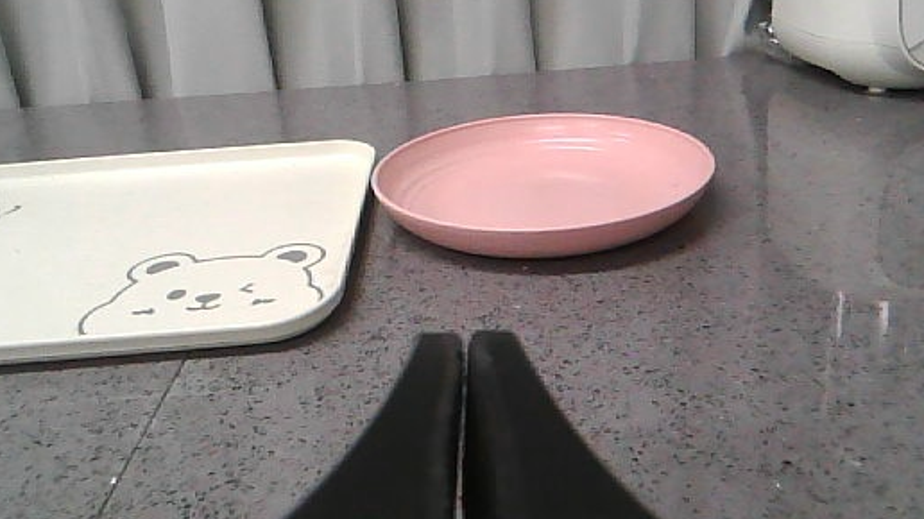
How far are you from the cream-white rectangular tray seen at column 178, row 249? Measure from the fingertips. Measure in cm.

It measures 41.4 centimeters.

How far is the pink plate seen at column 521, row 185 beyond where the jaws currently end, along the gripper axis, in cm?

I'd say 41.0 centimeters.

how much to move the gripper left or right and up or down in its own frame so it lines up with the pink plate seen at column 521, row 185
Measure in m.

It's 0.039 meters right and 0.132 meters down in the gripper's frame.

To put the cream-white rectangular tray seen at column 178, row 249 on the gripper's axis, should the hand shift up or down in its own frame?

You'd move down.

